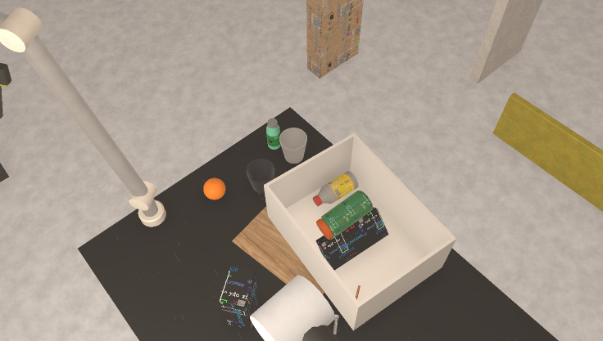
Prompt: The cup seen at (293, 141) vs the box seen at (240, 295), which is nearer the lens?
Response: Going with the box.

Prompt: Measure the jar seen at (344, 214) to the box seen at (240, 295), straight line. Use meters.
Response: 0.34 metres

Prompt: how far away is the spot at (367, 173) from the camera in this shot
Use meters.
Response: It's about 1.50 metres away.

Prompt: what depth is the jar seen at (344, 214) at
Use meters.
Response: It's about 1.34 metres away.

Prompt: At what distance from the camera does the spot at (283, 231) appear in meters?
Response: It's 1.44 metres away.

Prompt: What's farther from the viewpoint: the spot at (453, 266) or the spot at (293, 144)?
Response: I think the spot at (293, 144).

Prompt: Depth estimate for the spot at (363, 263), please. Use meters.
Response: It's about 1.42 metres away.

